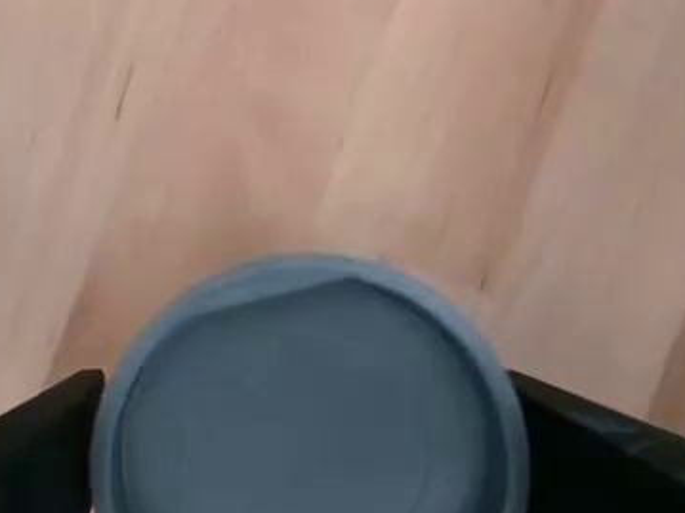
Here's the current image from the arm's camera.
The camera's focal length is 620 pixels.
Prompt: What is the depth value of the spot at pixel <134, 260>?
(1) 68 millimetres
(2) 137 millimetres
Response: 2

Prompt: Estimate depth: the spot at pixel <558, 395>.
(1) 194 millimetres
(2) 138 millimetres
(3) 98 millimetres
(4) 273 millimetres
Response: 3

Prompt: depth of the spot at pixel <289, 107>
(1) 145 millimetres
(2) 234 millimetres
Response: 1

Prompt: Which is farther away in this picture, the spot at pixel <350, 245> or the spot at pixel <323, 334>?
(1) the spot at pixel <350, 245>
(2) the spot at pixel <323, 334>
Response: 1

